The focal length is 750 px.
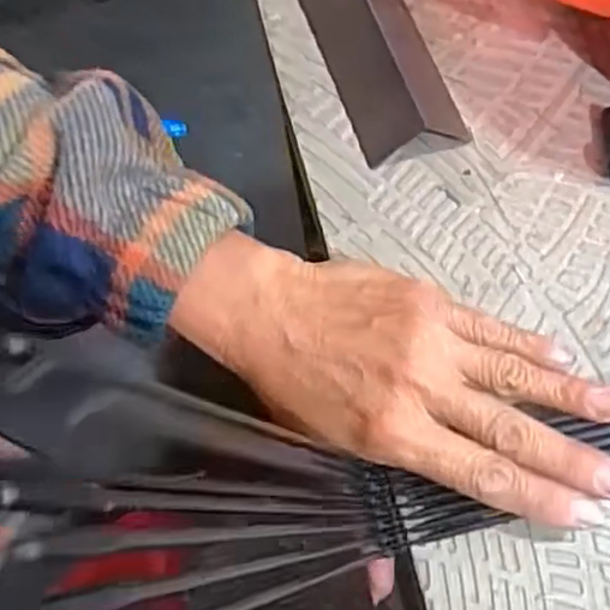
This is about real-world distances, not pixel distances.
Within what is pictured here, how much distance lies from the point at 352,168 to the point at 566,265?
106 mm

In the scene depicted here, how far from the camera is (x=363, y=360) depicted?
0.28m

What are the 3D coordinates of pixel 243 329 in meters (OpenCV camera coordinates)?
(-0.023, 0.009, 0.294)

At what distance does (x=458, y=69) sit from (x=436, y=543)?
0.22m

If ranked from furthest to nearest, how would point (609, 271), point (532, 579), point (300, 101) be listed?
point (300, 101) → point (609, 271) → point (532, 579)

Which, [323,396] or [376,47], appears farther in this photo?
[376,47]

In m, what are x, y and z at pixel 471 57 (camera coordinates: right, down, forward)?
(0.083, -0.125, 0.359)

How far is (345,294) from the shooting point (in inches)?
11.76

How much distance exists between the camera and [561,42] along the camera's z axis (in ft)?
1.17

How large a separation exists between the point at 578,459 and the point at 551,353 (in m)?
0.04

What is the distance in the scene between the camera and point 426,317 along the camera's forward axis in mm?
286

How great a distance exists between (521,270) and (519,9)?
148 mm

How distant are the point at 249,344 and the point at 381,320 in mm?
51

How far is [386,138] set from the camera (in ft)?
1.09

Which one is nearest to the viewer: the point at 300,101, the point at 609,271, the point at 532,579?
the point at 532,579

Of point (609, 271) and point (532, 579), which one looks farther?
point (609, 271)

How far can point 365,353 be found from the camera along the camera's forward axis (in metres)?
0.28

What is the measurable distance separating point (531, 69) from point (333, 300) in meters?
0.17

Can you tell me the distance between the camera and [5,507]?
0.47 metres

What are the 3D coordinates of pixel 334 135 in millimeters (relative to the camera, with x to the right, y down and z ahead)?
(14, -80, 346)

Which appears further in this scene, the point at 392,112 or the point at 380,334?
the point at 392,112

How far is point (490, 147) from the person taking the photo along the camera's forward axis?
34.2cm

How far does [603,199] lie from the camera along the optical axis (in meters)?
0.33
